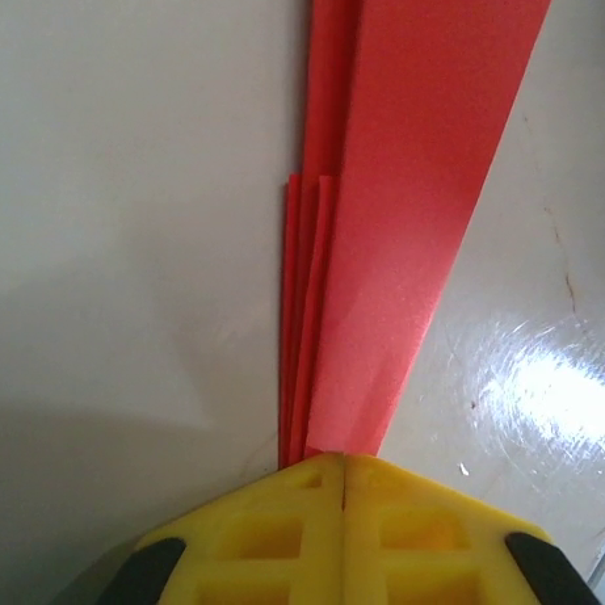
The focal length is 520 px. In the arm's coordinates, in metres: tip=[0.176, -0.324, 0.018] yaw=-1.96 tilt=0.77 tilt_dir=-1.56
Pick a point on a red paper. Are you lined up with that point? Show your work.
Red paper: at (445, 43)
Spot straight below the gripper: (332, 473)
Gap right in the picture ≈ 0.014 m
Gap up in the picture ≈ 0.075 m
Picture right, in the arm's axes = (cos(yaw), sin(yaw)) = (cos(-1.96), sin(-1.96)) = (-0.379, -0.925)
Picture up, in the arm's axes = (-sin(yaw), cos(yaw)) = (0.925, -0.379)
Move = gap right × picture right + gap up × picture up = 0.014 × (-0.379, -0.925) + 0.075 × (0.925, -0.379) = (0.064, -0.041) m
New position = tip + move = (0.176, -0.324) + (0.064, -0.041) = (0.240, -0.365) m
Distance to move = √(0.064² + (-0.041)²) = 0.076 m
Lined up (within 0.02 m)? 0.076 ≥ 0.02, so no
